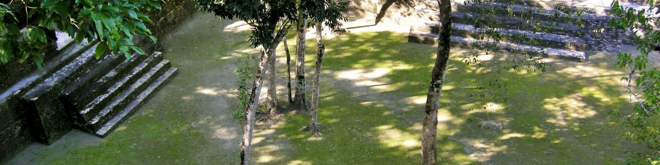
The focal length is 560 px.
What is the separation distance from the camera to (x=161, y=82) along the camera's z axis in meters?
11.1

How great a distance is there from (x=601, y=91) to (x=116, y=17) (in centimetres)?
991

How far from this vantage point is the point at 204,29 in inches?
561

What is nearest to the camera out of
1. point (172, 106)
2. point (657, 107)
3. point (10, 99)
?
point (657, 107)

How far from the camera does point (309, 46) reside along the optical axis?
43.3ft

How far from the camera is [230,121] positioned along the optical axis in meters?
9.92

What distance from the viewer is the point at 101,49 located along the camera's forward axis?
407 cm

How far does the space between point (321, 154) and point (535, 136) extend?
370 cm

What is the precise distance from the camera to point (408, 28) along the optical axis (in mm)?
14352

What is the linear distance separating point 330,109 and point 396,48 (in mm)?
3450

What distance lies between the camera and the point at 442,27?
7137 millimetres

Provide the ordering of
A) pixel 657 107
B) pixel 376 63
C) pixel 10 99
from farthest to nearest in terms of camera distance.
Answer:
pixel 376 63 > pixel 10 99 > pixel 657 107

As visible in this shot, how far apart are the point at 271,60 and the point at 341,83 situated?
2.39 metres

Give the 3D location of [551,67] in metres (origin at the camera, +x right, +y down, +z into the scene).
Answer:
(4.84, -0.33, 12.13)

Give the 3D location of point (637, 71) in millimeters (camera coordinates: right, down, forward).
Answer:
(6794, -244, 12305)

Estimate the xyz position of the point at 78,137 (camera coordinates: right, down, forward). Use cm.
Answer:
(-427, 93, 946)

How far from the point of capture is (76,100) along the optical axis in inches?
373

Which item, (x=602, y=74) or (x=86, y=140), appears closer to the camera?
(x=86, y=140)

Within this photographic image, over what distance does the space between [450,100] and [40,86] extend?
7245 mm

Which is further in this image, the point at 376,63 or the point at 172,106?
the point at 376,63

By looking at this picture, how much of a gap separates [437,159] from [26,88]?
668 cm

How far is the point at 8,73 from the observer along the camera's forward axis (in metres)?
8.83
